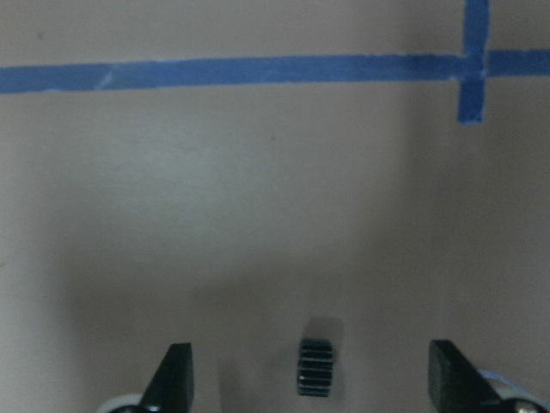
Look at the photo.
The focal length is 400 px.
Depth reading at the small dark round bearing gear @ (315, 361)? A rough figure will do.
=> ~7 in.
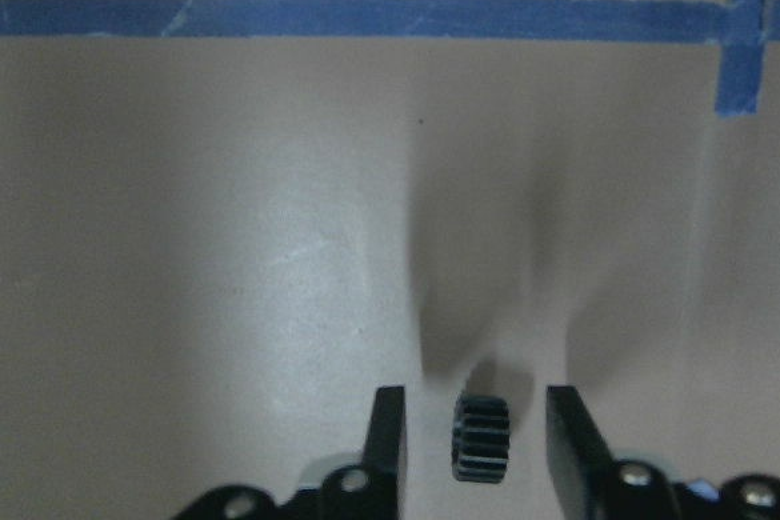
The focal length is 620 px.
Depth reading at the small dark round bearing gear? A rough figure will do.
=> ~7 in.
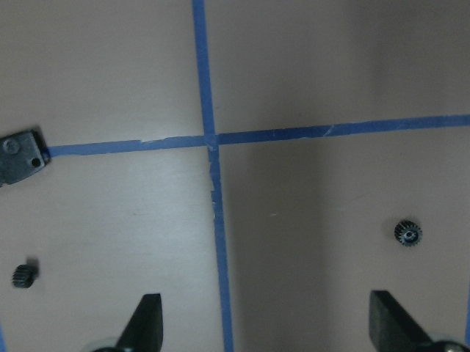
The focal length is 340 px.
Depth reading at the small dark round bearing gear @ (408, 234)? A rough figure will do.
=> ~12 in.
